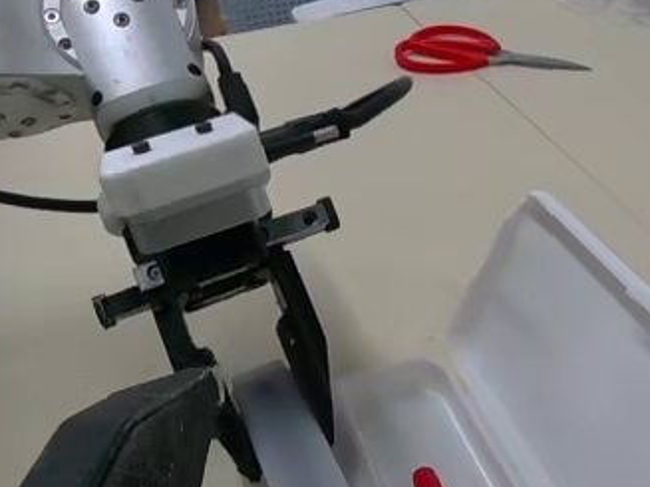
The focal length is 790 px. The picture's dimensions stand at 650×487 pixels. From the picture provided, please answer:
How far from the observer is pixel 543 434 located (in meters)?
0.291

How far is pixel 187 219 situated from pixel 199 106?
0.193ft

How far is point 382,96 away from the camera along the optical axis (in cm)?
29.4

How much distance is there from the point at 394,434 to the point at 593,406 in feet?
0.315

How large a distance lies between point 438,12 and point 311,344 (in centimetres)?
57.5

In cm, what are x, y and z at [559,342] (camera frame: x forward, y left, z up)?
(28.4, -8.8, -3.7)

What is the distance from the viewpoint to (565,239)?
28.5 centimetres

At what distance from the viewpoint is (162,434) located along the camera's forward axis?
0.084 m

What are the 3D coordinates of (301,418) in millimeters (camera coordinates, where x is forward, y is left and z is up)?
(304, 9, -68)

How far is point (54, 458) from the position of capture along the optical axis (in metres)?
0.074

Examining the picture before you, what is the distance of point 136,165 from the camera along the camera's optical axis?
0.793 feet

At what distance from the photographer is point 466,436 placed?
1.057ft

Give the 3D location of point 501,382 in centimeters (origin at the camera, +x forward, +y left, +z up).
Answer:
(32.2, -7.5, -5.9)

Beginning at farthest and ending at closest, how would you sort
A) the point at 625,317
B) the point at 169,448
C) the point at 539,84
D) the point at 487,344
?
the point at 539,84 > the point at 487,344 > the point at 625,317 > the point at 169,448

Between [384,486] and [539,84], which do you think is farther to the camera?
[539,84]

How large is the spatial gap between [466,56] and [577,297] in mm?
439

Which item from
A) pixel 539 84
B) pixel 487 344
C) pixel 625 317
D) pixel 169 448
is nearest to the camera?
pixel 169 448

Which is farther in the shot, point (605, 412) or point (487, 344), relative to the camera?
point (487, 344)

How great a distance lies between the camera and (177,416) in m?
0.089

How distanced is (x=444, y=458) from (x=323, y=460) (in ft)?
0.189

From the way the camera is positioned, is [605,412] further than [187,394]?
Yes

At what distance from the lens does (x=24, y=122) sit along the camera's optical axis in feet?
1.078

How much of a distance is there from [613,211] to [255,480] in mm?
271
